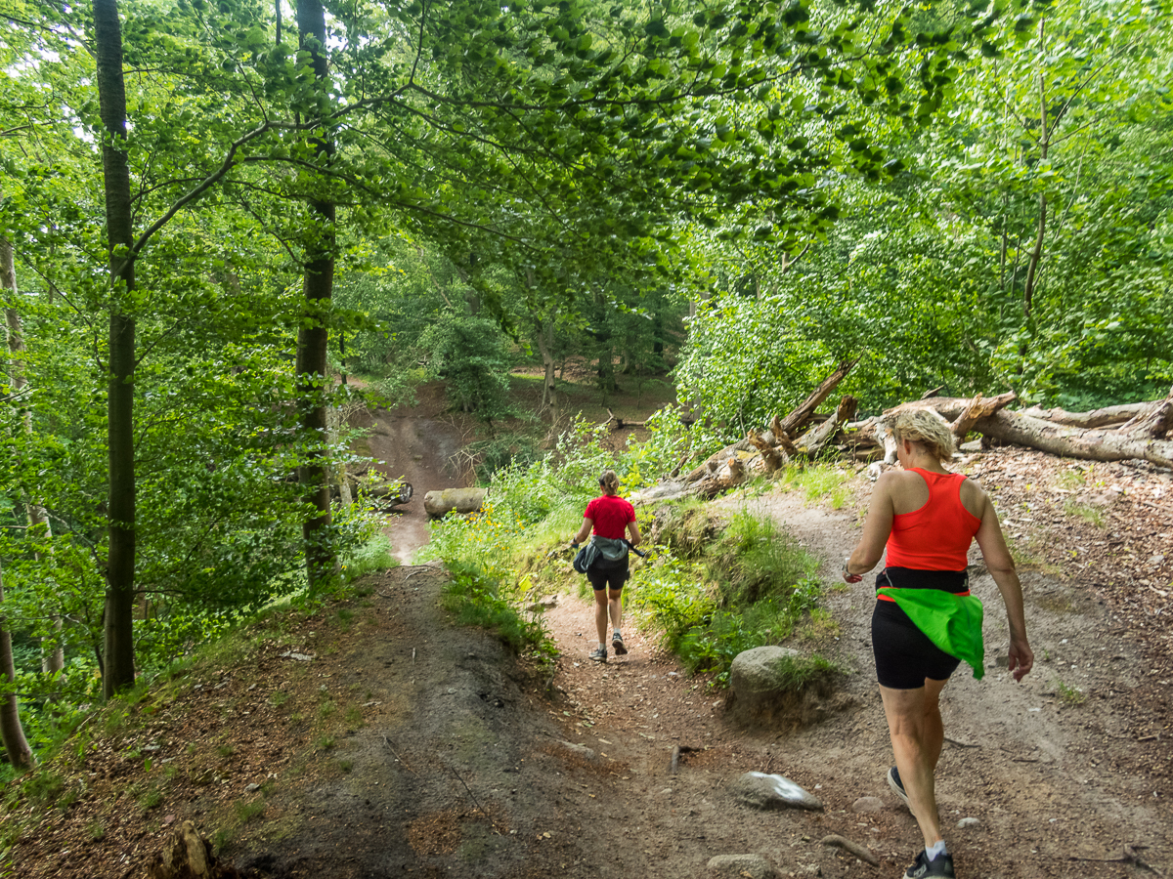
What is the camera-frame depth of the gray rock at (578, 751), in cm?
438.7
